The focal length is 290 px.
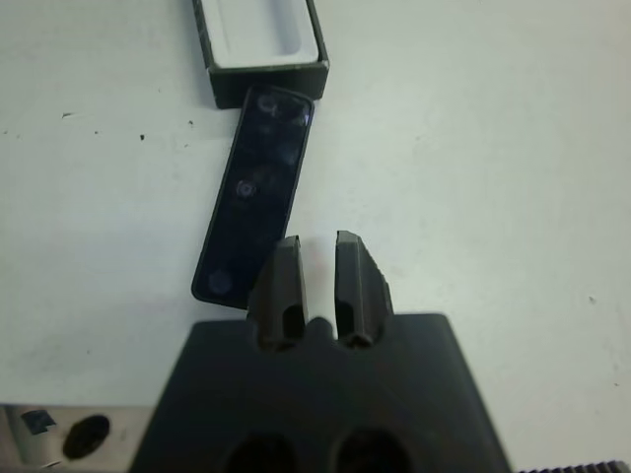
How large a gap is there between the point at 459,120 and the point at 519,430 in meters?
0.157

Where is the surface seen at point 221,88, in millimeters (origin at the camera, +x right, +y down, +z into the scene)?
(-43, -68, 120)

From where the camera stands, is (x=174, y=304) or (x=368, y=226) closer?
(x=174, y=304)

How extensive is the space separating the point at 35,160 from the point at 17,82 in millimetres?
38

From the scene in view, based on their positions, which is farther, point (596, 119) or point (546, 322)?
point (596, 119)

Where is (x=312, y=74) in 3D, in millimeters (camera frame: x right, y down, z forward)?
(-6, -76, 124)

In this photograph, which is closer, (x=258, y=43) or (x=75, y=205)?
(x=75, y=205)

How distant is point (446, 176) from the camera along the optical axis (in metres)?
0.149

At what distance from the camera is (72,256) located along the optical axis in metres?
0.111

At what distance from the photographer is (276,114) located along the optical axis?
0.400 ft

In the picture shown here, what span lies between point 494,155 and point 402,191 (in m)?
0.060

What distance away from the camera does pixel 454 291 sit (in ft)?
0.460

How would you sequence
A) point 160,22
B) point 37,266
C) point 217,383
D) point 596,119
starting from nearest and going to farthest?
point 217,383
point 37,266
point 160,22
point 596,119

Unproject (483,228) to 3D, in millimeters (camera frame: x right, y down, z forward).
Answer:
(80, -13, 149)

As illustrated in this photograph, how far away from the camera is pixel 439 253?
0.465 feet

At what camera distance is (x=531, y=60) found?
175 millimetres

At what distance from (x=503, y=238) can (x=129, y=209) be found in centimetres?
17.4

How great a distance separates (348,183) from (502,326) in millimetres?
102

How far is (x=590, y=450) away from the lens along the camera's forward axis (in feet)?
0.471

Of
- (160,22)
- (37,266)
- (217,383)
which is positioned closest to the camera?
(217,383)

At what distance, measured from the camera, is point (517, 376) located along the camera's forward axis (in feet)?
0.461

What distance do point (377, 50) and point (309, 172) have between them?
0.079m

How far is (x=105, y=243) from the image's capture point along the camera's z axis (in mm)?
114
